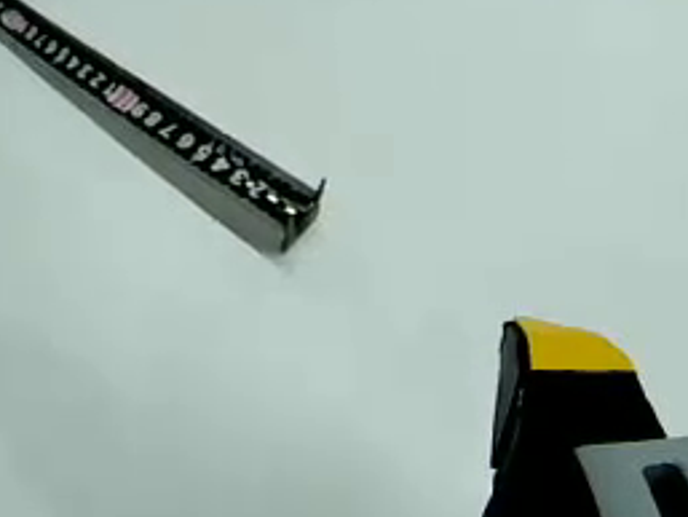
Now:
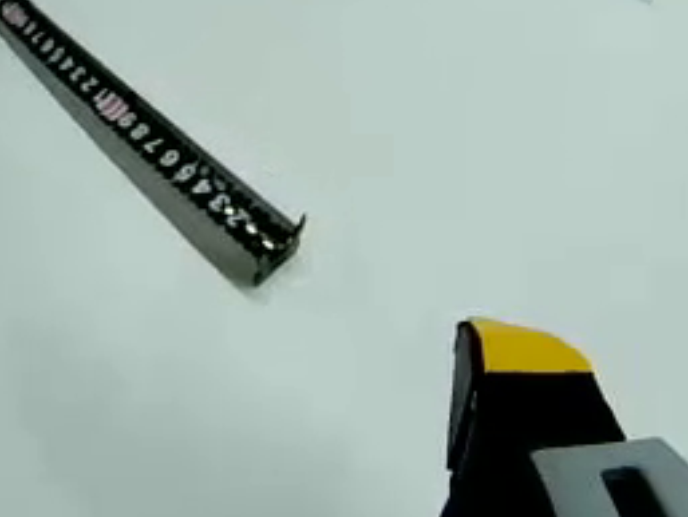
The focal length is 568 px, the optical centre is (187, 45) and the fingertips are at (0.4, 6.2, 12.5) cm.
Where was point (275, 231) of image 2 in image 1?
[297, 198]
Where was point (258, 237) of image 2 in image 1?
[280, 204]
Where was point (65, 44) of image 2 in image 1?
[69, 44]
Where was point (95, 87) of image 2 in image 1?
[103, 81]
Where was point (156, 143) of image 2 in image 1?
[171, 128]
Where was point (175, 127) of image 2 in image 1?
[188, 111]
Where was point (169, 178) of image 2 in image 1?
[188, 159]
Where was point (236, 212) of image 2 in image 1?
[257, 184]
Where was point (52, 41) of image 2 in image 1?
[55, 43]
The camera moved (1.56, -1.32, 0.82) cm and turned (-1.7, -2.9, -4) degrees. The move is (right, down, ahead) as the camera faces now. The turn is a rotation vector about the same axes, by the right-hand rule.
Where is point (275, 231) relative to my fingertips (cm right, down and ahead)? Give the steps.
Same point in image 1: (297, 198)
Lens distortion: small
With the camera's turn undone = (297, 198) rotated by (1.7, 2.9, 4) degrees = (316, 190)
Disparity in x = 316 - 275 = 41 px
Pixels from centre = 316 - 187 = 129 px
Depth = (focal length · move right - pixels from centre · move ahead) / disparity = (568 · 1.56 - 129 · 0.82) / 41 = (886.08 - 105.78) / 41 = 780.3 / 41 = 19.0 cm
Right of the camera ≈ 3.1 cm
Down from the camera ≈ 6.5 cm
Offset = (right, down, depth) - fingertips = (3.1, 6.5, 19.0) - (0.4, 6.2, 12.5) = (2.7, 0.3, 6.5) cm
Between the fingers? no
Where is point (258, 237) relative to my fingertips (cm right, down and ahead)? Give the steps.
Same point in image 1: (280, 204)
Lens distortion: small
With the camera's turn undone = (280, 204) rotated by (1.7, 2.9, 4) degrees = (298, 194)
Disparity in y = 194 - 237 = -43 px
Pixels from centre = 194 - 45 = 149 px
Depth = (focal length · move down - pixels from centre · move ahead) / disparity = (568 · (-1.32) - 149 · 0.82) / (-43) = (-749.76 - 122.18) / (-43) = -871.94 / (-43) = 20.3 cm
Right of the camera ≈ 2.6 cm
Down from the camera ≈ 7.2 cm
Offset = (right, down, depth) - fingertips = (2.6, 7.2, 20.3) - (0.4, 6.2, 12.5) = (2.2, 1.0, 7.8) cm
Between the fingers? no
